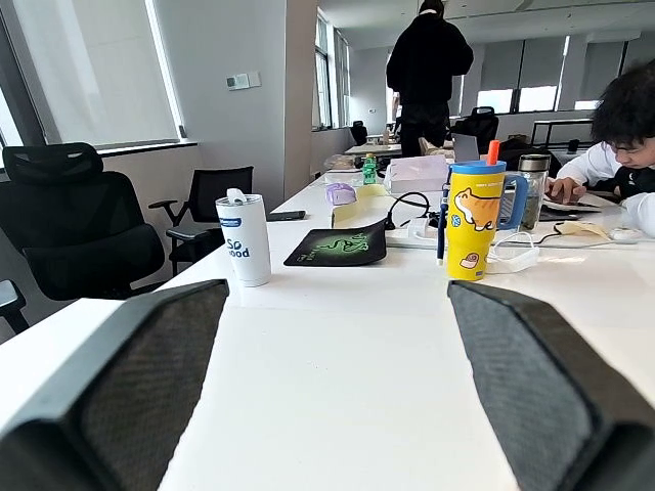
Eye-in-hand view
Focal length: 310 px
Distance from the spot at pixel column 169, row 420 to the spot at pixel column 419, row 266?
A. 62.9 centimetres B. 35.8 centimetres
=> A. 62.9 centimetres
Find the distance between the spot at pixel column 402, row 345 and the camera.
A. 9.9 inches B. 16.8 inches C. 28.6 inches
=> B. 16.8 inches
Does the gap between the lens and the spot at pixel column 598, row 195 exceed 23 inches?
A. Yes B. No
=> A. Yes
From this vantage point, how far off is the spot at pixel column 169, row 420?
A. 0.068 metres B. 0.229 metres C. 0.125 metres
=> A. 0.068 metres
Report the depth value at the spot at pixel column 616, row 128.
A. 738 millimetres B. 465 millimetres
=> A. 738 millimetres
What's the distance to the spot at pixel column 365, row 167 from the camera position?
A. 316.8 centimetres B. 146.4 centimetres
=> B. 146.4 centimetres
